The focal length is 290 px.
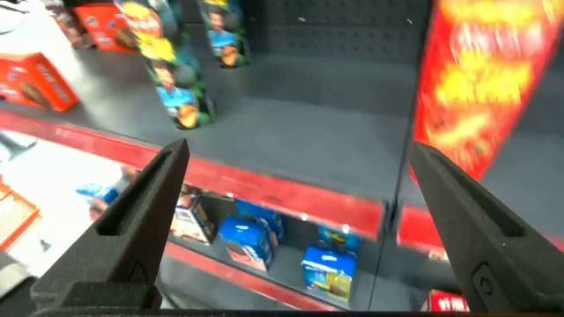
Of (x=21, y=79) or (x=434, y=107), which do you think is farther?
(x=21, y=79)

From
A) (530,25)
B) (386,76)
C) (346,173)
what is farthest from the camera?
(386,76)

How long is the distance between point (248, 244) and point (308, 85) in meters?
0.332

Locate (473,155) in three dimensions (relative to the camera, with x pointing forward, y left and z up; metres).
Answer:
(0.290, -0.194, 0.002)

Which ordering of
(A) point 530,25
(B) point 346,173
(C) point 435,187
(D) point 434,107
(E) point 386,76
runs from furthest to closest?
(E) point 386,76, (B) point 346,173, (D) point 434,107, (A) point 530,25, (C) point 435,187

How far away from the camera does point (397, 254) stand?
64.8cm

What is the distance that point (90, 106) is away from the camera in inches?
20.57

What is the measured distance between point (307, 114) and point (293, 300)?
42.4cm

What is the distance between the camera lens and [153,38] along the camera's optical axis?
349 millimetres

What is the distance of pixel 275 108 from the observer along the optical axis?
458 millimetres

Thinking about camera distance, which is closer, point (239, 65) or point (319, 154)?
point (319, 154)

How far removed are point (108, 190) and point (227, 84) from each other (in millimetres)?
482

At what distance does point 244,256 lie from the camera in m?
0.634

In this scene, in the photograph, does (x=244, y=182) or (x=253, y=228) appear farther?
(x=253, y=228)

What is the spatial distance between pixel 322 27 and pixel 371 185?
32.2 centimetres

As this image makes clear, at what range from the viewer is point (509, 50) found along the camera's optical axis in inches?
8.34

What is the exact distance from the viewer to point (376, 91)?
18.07 inches

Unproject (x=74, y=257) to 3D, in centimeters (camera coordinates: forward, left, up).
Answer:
(6.9, 5.0, -2.4)

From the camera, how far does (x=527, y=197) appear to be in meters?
0.312

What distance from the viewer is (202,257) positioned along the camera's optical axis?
69.1 centimetres

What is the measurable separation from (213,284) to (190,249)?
0.243m

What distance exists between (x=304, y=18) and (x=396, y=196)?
35.9 centimetres

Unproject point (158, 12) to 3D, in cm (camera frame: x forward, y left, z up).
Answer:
(33.4, 14.3, 16.8)
